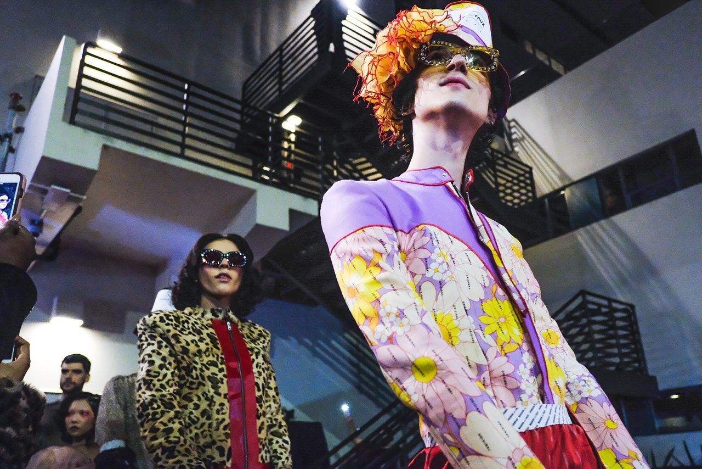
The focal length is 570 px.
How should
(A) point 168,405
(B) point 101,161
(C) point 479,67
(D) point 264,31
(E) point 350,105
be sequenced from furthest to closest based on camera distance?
1. (D) point 264,31
2. (E) point 350,105
3. (B) point 101,161
4. (A) point 168,405
5. (C) point 479,67

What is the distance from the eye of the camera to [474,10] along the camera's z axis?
130 cm

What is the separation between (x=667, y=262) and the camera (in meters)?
7.95

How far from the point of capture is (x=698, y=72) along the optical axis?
26.6 feet

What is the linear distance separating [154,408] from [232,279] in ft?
2.63

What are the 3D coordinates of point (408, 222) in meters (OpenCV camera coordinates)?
(0.10, -0.02, 0.98)

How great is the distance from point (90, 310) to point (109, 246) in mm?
834

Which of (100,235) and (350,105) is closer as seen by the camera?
(100,235)

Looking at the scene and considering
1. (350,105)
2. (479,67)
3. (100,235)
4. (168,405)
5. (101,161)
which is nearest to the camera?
(479,67)

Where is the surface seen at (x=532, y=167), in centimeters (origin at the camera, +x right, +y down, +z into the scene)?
(338, -124, 1063)

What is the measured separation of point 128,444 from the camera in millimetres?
2648

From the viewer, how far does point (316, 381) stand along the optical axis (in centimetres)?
830

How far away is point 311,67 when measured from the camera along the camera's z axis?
8484mm

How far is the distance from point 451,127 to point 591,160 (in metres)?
9.19

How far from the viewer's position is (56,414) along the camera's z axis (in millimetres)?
3824

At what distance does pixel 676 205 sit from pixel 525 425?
836cm

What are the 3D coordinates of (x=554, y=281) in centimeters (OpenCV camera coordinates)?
(335, 77, 939)

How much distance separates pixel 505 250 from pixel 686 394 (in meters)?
7.81

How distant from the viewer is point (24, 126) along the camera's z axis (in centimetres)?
677

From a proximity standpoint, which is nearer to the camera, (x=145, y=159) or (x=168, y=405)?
(x=168, y=405)

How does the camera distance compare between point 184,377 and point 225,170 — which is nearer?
point 184,377

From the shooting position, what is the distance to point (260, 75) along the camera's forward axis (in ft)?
31.9

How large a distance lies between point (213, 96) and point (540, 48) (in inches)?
330
